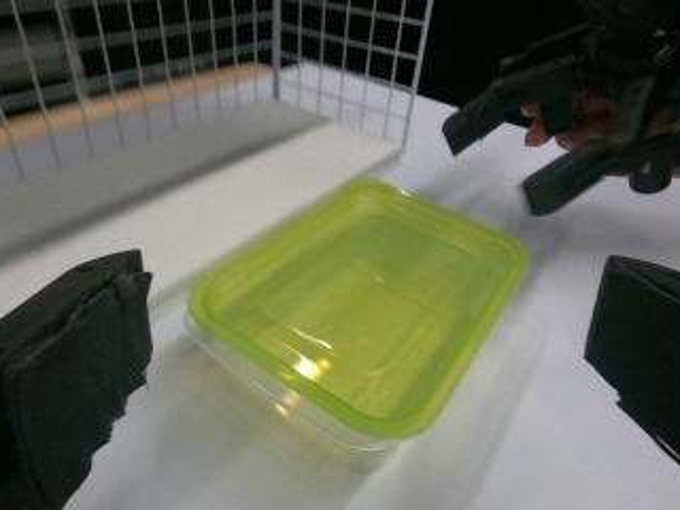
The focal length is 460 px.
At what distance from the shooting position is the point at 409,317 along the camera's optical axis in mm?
263

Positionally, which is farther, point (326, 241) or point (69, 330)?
point (326, 241)

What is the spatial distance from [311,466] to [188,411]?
0.196 ft

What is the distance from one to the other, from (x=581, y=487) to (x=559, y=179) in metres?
0.135

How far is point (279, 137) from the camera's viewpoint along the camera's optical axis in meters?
0.407

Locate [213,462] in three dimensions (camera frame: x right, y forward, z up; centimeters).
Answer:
(-5.1, 18.4, -8.4)

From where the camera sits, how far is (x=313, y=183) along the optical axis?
1.138 ft

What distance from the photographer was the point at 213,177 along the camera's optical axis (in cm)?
33.8

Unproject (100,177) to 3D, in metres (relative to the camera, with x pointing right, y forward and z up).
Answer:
(-0.170, 0.322, 0.055)

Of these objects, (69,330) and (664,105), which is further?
(664,105)

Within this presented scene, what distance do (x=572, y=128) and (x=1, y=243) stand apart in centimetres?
34.8

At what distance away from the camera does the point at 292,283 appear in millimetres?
269

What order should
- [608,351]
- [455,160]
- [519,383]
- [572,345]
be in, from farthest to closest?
[455,160] > [572,345] > [519,383] > [608,351]

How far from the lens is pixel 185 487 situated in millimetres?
175

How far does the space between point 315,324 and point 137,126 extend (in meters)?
0.266

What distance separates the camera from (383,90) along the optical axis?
0.559 meters

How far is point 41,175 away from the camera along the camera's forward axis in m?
0.316

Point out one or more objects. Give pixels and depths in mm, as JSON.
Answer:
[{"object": "tub", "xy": [358, 309], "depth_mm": 264}]
